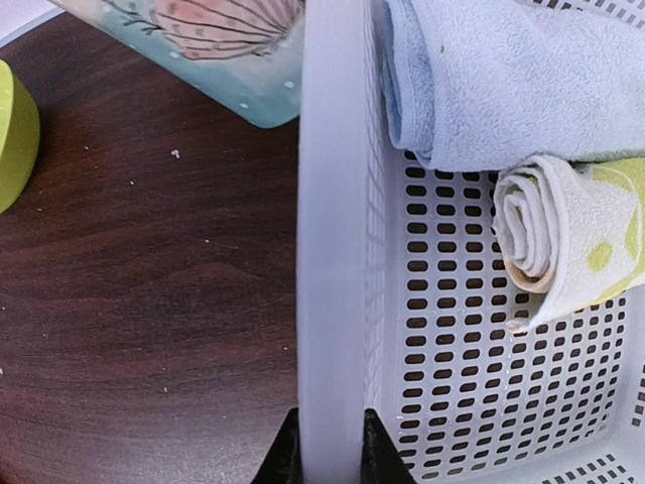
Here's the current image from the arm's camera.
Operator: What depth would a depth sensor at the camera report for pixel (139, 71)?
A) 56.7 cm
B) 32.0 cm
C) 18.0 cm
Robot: C) 18.0 cm
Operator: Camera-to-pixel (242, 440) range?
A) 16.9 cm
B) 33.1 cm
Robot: A) 16.9 cm
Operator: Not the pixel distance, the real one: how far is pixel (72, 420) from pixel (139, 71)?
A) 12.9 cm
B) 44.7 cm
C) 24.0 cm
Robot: C) 24.0 cm
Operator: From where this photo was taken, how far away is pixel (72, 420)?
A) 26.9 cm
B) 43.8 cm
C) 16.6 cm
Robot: C) 16.6 cm
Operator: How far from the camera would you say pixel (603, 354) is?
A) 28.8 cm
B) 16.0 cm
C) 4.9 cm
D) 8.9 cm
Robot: B) 16.0 cm
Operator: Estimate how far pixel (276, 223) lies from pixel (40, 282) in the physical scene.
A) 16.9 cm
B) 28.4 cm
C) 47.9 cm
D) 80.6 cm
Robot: A) 16.9 cm
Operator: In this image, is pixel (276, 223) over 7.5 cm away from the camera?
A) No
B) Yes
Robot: B) Yes
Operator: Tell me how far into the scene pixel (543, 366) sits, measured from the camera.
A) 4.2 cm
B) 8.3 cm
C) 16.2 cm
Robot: C) 16.2 cm
